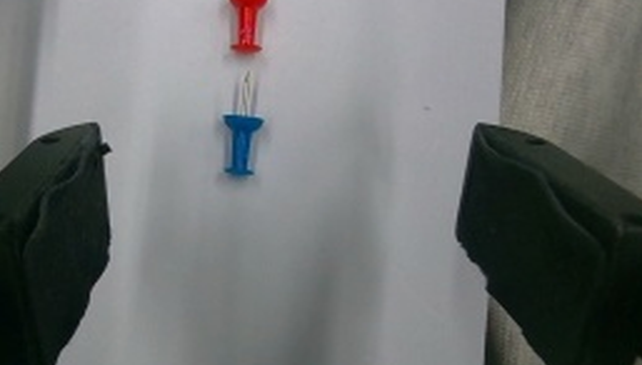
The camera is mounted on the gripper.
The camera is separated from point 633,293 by 76 millimeters.
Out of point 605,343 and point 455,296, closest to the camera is point 605,343.
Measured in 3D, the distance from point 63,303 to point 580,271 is 71 millimeters.
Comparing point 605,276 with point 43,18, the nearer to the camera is point 605,276.
